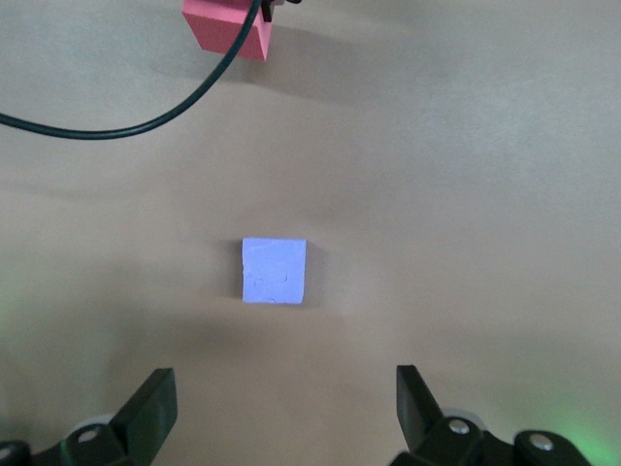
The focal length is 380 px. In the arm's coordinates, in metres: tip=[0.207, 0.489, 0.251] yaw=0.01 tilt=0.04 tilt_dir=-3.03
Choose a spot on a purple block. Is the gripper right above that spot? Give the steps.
Purple block: at (273, 271)
Spot straight below the gripper: (310, 262)
Gap right in the picture ~ -0.034 m
Gap up in the picture ~ 0.001 m
Picture right, in the arm's axes = (cos(yaw), sin(yaw)) = (cos(0.01), sin(0.01)) = (1.000, 0.010)
Picture up, in the arm's axes = (-sin(yaw), cos(yaw)) = (-0.010, 1.000)
Move = gap right * picture right + gap up * picture up = -0.034 * (1.000, 0.010) + 0.001 * (-0.010, 1.000) = (-0.034, 0.001) m
New position = tip + move = (0.207, 0.489) + (-0.034, 0.001) = (0.173, 0.490) m
Length of the move = sqrt((-0.034)**2 + 0.001**2) = 0.034 m
Lined up (within 0.02 m)? 0.034 >= 0.02, so no
